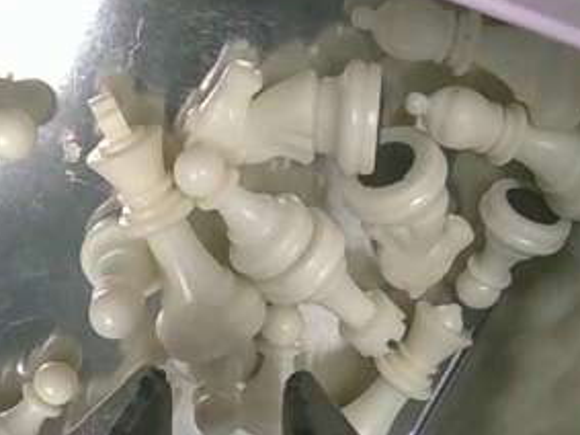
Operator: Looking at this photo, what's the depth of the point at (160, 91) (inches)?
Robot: 5.8in
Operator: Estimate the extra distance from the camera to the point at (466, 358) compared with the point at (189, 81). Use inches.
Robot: 1.3in
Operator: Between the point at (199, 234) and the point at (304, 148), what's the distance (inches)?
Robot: 1.0in
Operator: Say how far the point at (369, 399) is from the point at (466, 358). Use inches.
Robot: 1.0in
